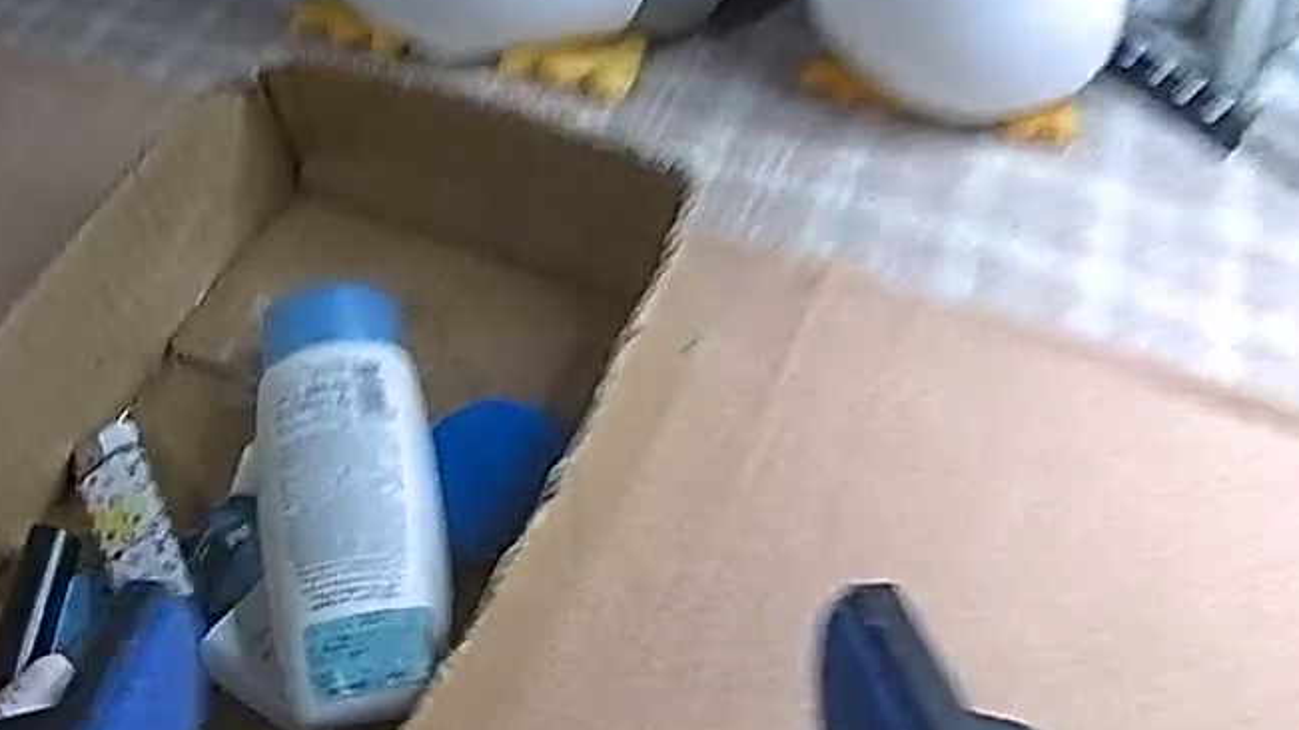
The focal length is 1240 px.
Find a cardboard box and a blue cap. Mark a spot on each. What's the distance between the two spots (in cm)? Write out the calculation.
Cardboard box: pixel (523, 238), depth ~ 40.2 cm
Blue cap: pixel (348, 310), depth ~ 36.2 cm
Difference across the image ~ 5.7 cm
Depth difference = 40.2 - 36.2 = 4.0 cm
Distance = sqrt(difference across the image**2 + depth difference**2) = sqrt(5.7**2 + 4.0**2) = 7.0 cm
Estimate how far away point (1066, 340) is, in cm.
36.5
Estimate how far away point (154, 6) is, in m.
0.548
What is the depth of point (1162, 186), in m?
0.403
